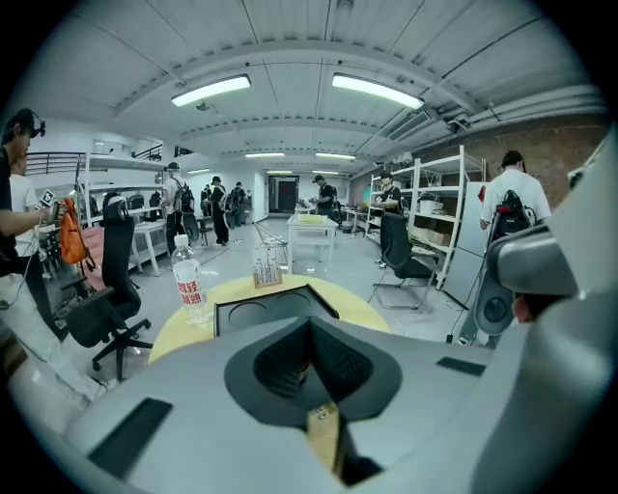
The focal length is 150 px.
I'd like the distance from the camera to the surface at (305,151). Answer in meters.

4.40

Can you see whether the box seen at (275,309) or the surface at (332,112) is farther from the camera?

surface at (332,112)

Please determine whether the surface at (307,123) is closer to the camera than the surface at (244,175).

Yes.

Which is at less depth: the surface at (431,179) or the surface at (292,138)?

surface at (431,179)

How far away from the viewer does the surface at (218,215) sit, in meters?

2.94

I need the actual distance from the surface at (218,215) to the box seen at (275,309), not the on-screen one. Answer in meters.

3.38

